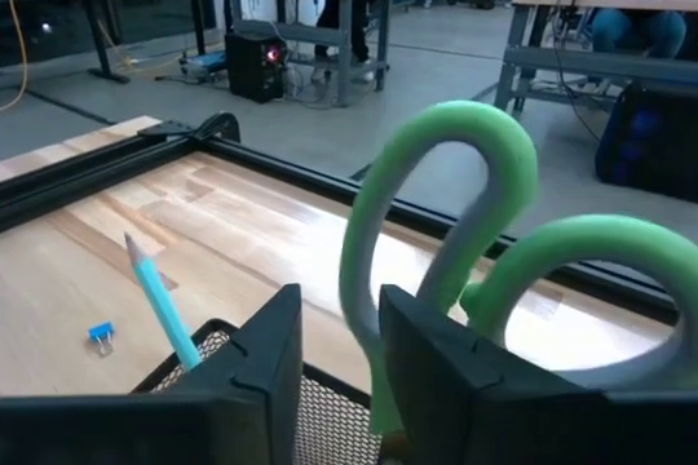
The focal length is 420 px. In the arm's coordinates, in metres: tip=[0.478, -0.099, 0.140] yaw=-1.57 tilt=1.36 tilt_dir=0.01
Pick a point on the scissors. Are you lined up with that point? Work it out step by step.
Scissors: at (626, 240)
Going straight down, the gripper lands at: (350, 300)
Gap right in the picture ≈ 0.048 m
Gap up in the picture ≈ -0.020 m, after correcting for the viewing angle (in raw pixels, the point is above the landing spot)
Picture right, in the arm's axes = (cos(yaw), sin(yaw)) = (cos(-1.57), sin(-1.57)) = (0.001, -1.000)
Picture up, in the arm's axes = (-sin(yaw), cos(yaw)) = (1.000, 0.001)
Move = gap right × picture right + gap up × picture up = 0.048 × (0.001, -1.000) + (-0.020) × (1.000, 0.001) = (-0.020, -0.048) m
Target = tip + move = (0.478, -0.099) + (-0.020, -0.048) = (0.458, -0.147) m
Length of the move = √((-0.020)² + (-0.048)²) = 0.052 m
Lined up (within 0.02 m)? 0.052 ≥ 0.02, so no
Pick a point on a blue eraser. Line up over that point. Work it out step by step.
Blue eraser: at (97, 333)
Going straight down, the gripper lands at: (350, 300)
Gap right in the picture ≈ -0.165 m
Gap up in the picture ≈ 0.123 m, after correcting for the viewing angle (in raw pixels, the point is below the landing spot)
Picture right, in the arm's axes = (cos(yaw), sin(yaw)) = (cos(-1.57), sin(-1.57)) = (0.001, -1.000)
Picture up, in the arm's axes = (-sin(yaw), cos(yaw)) = (1.000, 0.001)
Move = gap right × picture right + gap up × picture up = -0.165 × (0.001, -1.000) + 0.123 × (1.000, 0.001) = (0.123, 0.165) m
Target = tip + move = (0.478, -0.099) + (0.123, 0.165) = (0.601, 0.066) m
Length of the move = √(0.123² + 0.165²) = 0.206 m
Lined up already (within 0.02 m)? 0.206 ≥ 0.02, so no
